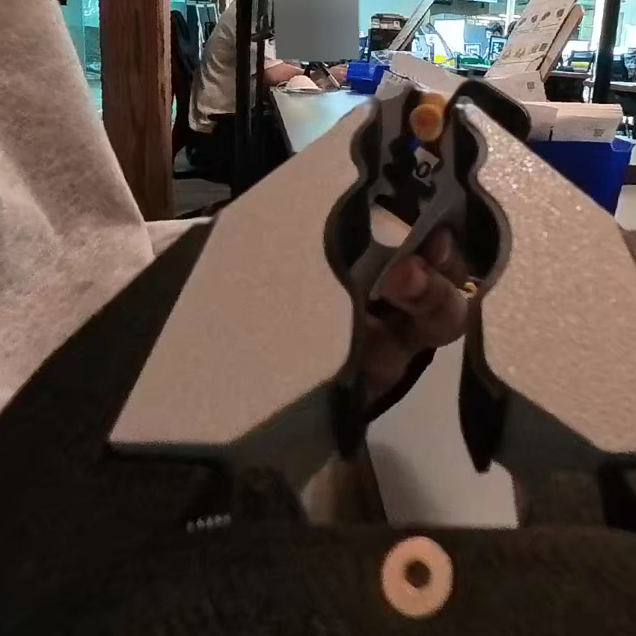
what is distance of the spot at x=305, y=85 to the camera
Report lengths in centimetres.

184.1 centimetres

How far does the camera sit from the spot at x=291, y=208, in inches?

3.9 inches

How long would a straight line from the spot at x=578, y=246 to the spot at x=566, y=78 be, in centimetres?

499.9 centimetres

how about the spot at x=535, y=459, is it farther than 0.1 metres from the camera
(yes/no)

no

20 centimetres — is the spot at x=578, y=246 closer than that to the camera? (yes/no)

yes

